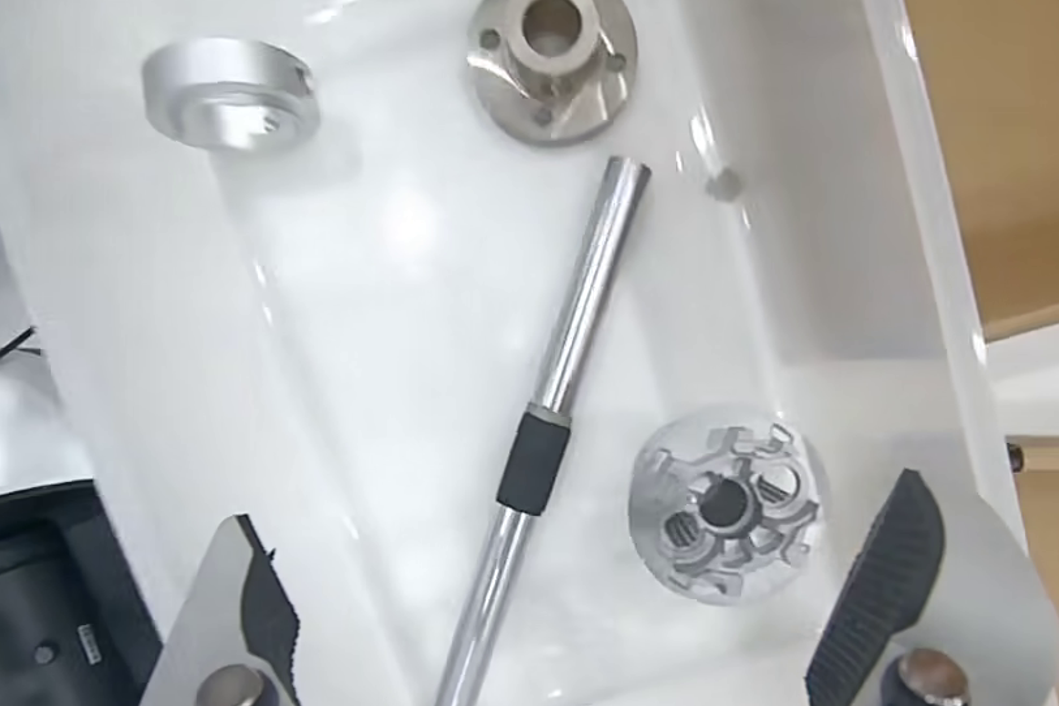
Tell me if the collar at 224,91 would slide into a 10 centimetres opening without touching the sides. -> yes
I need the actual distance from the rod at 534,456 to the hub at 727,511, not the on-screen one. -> 7.6 centimetres
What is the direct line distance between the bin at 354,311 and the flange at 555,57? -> 11.0 centimetres
